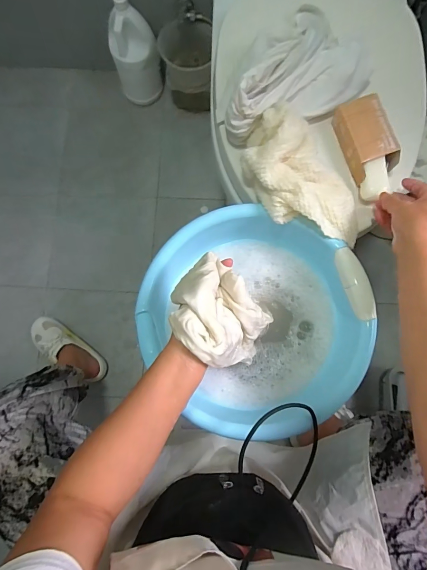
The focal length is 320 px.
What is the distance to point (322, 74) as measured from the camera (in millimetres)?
514

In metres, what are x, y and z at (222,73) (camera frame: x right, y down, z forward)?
(0.017, -0.354, 0.583)

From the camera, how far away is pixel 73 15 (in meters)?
0.995

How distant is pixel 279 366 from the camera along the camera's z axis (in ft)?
1.707

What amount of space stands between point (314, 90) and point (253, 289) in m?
0.318

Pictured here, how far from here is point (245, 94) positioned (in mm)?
471

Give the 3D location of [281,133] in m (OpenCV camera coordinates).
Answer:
(0.096, -0.208, 0.470)

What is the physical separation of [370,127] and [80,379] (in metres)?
0.740

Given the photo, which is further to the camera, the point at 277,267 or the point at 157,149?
the point at 157,149

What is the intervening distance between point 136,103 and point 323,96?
2.269 feet

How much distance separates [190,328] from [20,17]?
3.800 ft

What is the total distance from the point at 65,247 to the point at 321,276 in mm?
715

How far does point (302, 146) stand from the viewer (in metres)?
0.489

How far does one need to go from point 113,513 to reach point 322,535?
28.7 cm

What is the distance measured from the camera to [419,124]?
22.05 inches

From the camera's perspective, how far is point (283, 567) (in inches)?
10.51

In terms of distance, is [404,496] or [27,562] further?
[404,496]

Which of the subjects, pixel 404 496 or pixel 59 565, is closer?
pixel 59 565

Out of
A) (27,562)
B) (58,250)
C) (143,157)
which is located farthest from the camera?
(143,157)

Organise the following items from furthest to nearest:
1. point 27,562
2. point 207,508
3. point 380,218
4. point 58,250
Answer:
1. point 58,250
2. point 380,218
3. point 207,508
4. point 27,562

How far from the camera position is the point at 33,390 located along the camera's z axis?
581 millimetres

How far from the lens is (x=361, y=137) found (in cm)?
50.2

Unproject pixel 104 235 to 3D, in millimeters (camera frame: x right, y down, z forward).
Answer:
(-314, -139, 955)
